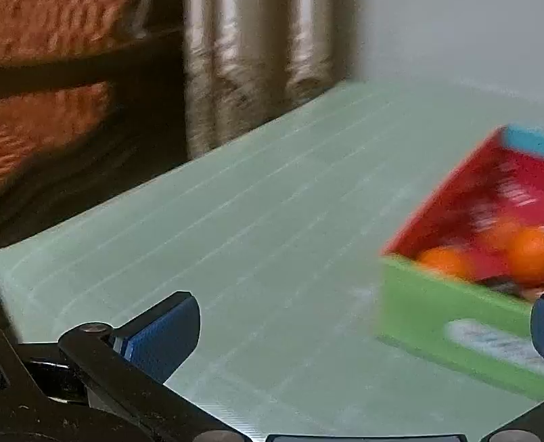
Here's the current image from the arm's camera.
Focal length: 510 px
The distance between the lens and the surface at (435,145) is 0.497 m.
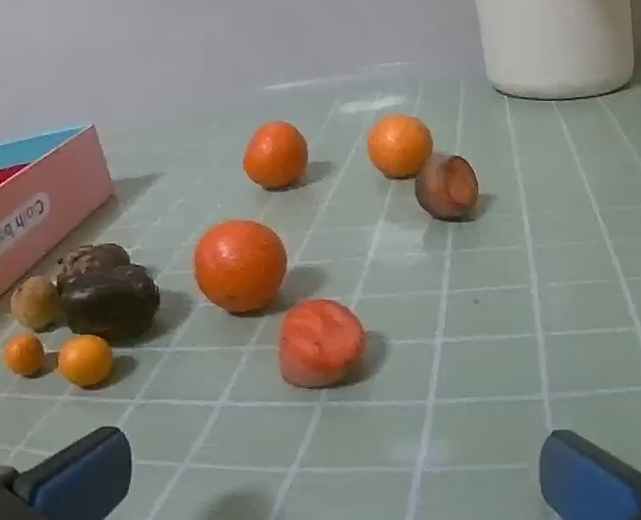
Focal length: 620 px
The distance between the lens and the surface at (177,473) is 0.183 m.
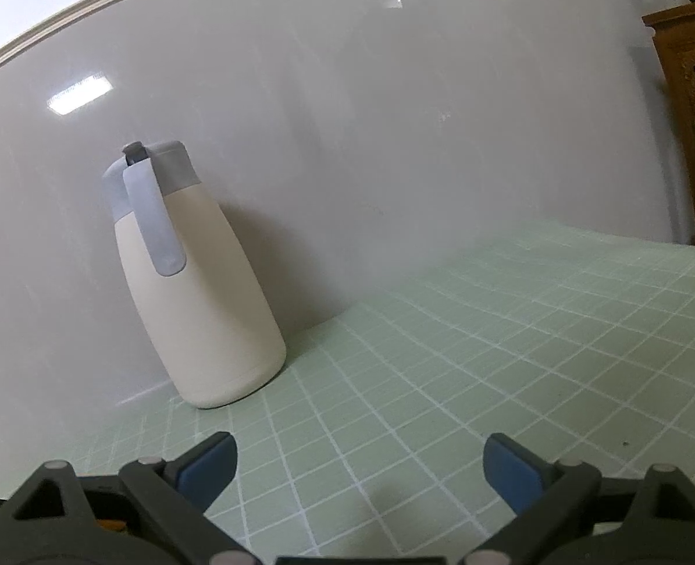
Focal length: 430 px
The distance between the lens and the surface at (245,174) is 0.498 m.
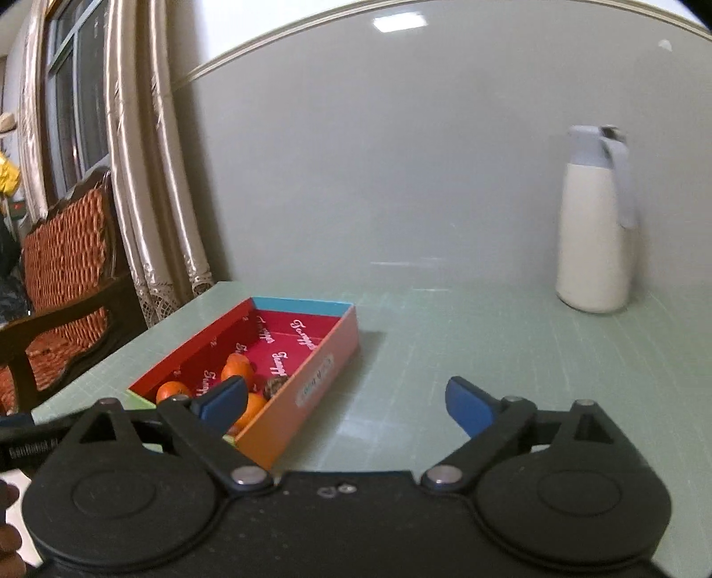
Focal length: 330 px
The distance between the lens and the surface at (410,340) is 0.411 m.
